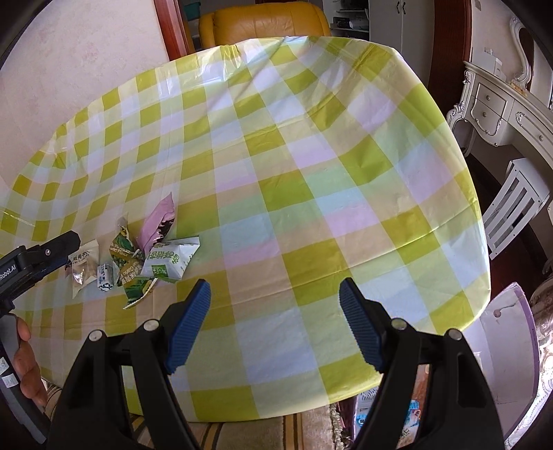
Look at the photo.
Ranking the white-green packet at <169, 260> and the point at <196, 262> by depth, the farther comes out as the point at <196, 262>.
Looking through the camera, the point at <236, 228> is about 0.232 m away.
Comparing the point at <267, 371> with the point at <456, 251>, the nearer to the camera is the point at <267, 371>.
